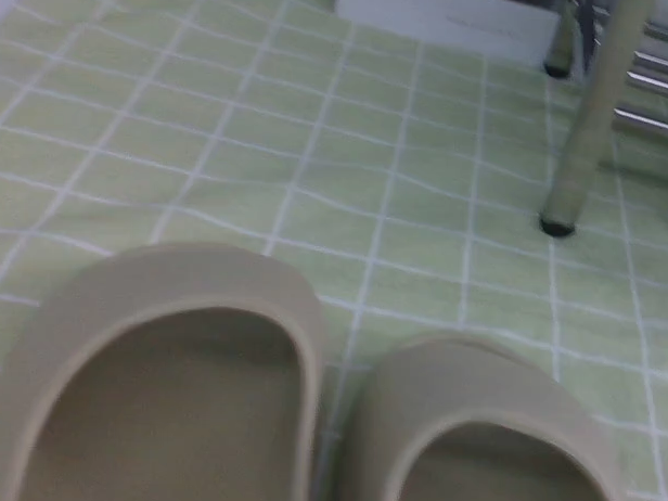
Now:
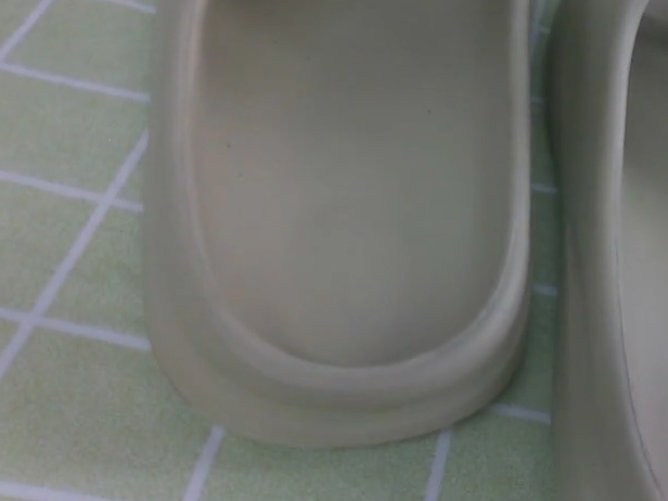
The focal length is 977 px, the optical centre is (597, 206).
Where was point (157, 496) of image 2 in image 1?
out of view
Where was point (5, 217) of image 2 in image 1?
out of view
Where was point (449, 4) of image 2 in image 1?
[245, 441]
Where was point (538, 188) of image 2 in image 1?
out of view
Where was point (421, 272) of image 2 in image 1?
out of view
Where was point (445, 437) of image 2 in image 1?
out of view
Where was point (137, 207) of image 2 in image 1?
out of view
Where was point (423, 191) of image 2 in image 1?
out of view
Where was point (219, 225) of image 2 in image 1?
out of view
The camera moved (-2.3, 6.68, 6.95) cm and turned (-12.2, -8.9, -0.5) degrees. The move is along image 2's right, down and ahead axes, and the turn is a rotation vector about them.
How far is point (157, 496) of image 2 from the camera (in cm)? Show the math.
In image 1: out of view, so can't triangulate
Estimated depth: about 19.9 cm
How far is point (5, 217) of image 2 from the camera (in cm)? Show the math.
In image 1: out of view, so can't triangulate
Estimated depth: about 23.7 cm
